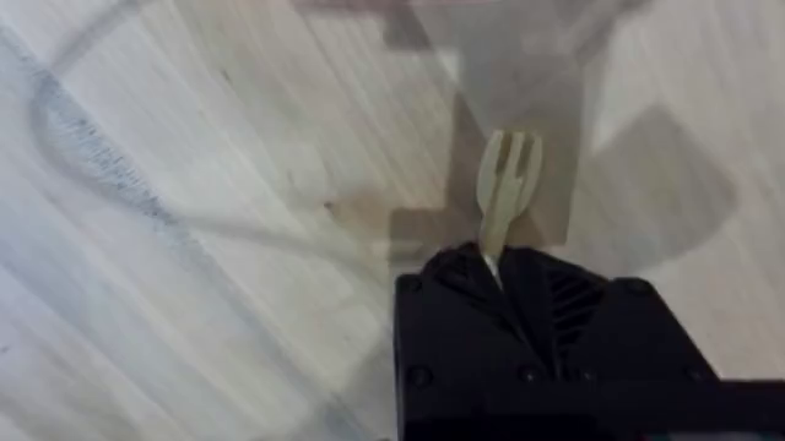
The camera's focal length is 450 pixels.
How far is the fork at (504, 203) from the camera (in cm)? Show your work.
Physical span ≈ 2.3 cm
Endpoints: (476, 196), (526, 210)
Apparent span = √((526 − 476)² + (210 − 196)²) = 52 px
Depth = focal length × physical span ÷ apparent span = 450 × 2.3 ÷ 52 = 19.9 cm
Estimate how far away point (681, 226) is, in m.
0.201
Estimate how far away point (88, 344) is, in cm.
23.7
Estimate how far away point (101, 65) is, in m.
0.180
